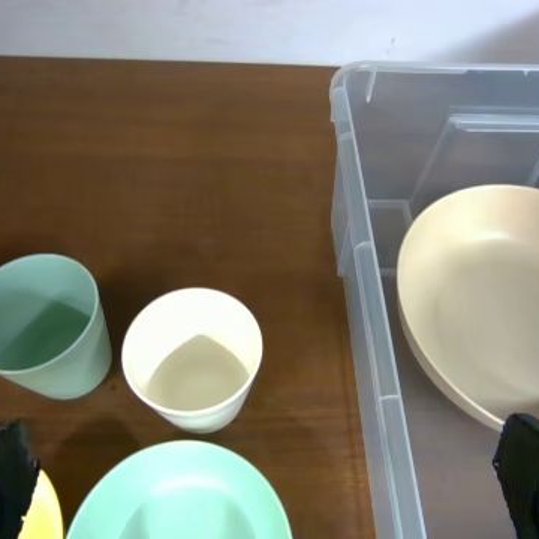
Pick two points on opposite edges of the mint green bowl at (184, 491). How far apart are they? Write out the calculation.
Real size ≈ 9.7 cm
Edge pixels: (93, 489), (271, 489)
Apparent size = 271 - 93 = 178 px
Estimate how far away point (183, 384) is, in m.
0.343
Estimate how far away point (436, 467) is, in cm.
32.3
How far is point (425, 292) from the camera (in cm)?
35.4
